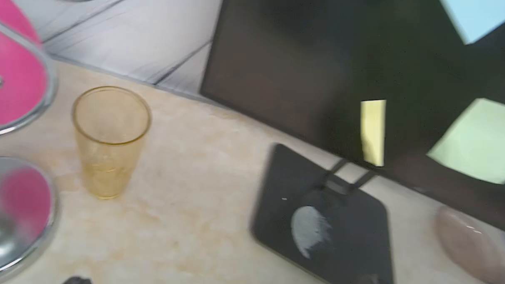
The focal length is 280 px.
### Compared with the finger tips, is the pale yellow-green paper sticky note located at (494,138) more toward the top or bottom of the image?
top

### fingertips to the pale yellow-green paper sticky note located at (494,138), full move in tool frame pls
right by 10.7 inches, down by 1.9 inches and forward by 6.8 inches

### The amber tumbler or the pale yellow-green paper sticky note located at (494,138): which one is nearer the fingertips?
amber tumbler

